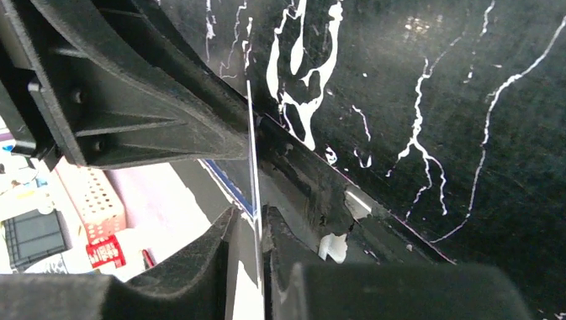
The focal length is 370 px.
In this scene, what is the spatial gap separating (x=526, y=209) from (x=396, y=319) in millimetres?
79

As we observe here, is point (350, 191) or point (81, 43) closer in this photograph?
point (81, 43)

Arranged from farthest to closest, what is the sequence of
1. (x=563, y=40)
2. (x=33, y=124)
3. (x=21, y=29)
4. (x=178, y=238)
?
(x=178, y=238), (x=33, y=124), (x=21, y=29), (x=563, y=40)

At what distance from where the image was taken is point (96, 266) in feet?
1.971

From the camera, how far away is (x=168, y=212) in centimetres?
39.7

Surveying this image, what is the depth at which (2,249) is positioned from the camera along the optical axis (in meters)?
2.343

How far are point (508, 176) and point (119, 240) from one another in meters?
0.655

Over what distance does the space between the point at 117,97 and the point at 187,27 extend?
9.1cm

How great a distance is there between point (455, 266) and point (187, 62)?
0.522 feet

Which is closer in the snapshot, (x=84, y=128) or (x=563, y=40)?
(x=563, y=40)

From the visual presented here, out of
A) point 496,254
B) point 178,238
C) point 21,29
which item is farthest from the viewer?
point 178,238

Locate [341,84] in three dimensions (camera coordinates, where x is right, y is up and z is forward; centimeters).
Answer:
(2.1, 2.7, 13.2)

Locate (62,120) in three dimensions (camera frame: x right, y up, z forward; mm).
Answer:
(-93, 17, 150)

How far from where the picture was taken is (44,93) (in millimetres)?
140

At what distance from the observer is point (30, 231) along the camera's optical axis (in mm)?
2485

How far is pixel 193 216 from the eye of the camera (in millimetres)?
322

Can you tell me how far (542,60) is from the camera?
0.081 meters

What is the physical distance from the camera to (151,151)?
0.178 m

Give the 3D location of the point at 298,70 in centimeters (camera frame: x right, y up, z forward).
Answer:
(0.6, 3.6, 15.0)

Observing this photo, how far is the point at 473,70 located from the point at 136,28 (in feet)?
0.433

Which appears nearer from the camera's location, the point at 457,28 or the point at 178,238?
the point at 457,28

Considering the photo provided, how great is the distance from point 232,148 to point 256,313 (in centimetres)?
14.0

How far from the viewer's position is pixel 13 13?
4.58 inches
